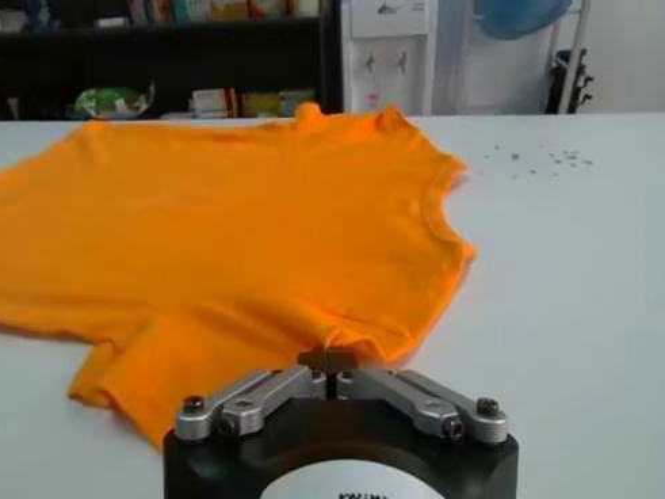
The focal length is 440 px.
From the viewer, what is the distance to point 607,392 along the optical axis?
0.766ft

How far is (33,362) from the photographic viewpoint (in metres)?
0.262

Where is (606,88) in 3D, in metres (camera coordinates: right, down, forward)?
(1.053, -0.619, 1.773)

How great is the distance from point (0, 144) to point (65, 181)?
261 mm

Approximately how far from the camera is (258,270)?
1.078 feet

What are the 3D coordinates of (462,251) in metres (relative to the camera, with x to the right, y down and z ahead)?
(0.093, 0.001, 0.325)

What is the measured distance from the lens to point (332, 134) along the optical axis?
1.876 feet

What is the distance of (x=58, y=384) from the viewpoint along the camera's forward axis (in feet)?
0.814

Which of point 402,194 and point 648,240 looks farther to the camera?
point 402,194

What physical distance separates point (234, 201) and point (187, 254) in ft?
0.311

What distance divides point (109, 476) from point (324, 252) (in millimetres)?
206

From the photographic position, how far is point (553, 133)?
0.551 m

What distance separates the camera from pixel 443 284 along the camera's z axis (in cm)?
30.0

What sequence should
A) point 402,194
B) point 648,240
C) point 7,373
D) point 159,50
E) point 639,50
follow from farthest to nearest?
1. point 159,50
2. point 639,50
3. point 402,194
4. point 648,240
5. point 7,373

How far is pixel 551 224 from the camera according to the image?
0.375 metres

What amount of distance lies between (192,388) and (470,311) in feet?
0.587

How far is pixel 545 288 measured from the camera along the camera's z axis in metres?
0.306

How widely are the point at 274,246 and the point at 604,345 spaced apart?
0.762ft

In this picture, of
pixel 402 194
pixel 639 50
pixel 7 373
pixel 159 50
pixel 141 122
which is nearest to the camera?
pixel 7 373

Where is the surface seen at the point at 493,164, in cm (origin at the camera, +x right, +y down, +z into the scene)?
(17.0, -9.0, 48.3)

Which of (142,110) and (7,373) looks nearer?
(7,373)

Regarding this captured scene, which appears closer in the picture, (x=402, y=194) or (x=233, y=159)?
(x=402, y=194)

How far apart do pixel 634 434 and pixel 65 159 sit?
618 mm
